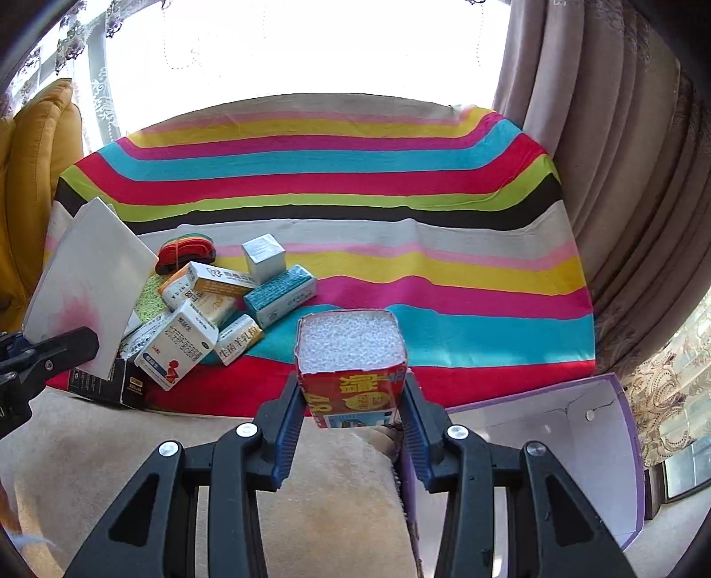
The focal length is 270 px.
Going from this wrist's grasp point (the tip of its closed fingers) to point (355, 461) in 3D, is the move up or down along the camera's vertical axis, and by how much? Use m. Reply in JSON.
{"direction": "down", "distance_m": 0.064}

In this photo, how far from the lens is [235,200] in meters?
0.42

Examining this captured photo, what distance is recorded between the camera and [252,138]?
0.47m

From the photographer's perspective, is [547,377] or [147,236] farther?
[147,236]

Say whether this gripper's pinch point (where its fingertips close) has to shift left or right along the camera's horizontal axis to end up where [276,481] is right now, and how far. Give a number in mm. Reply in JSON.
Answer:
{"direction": "left", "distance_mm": 22}

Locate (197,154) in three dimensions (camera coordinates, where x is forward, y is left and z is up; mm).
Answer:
(449, 324, 327)

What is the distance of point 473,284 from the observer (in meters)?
0.31

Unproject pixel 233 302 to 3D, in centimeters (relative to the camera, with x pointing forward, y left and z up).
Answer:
(25.2, 11.5, 0.5)

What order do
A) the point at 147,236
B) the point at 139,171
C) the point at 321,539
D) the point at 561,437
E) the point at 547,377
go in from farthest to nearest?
the point at 139,171, the point at 147,236, the point at 561,437, the point at 547,377, the point at 321,539

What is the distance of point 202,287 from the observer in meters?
0.22

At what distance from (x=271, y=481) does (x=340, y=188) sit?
1.499 feet

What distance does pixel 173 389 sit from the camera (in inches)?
7.67

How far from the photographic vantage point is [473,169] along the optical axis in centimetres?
43.8

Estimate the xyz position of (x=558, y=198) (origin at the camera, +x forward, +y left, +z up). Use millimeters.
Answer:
(294, -308, 161)

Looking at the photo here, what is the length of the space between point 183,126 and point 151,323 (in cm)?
51.3

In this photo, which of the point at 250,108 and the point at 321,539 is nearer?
the point at 321,539

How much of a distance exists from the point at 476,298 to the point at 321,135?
43.9cm

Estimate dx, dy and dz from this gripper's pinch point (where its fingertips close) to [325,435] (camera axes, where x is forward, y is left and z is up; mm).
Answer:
(50, 19, -54)

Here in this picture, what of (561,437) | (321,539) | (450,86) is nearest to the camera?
(321,539)

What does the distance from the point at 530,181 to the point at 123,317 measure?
518 millimetres

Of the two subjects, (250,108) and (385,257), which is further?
(250,108)

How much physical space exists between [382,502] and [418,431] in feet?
0.33

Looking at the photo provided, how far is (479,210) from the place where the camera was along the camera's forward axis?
0.41 m

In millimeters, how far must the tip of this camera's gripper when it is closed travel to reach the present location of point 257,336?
133

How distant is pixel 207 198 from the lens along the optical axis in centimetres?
42.0

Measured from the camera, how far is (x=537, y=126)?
0.986ft

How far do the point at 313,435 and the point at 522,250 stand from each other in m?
0.39
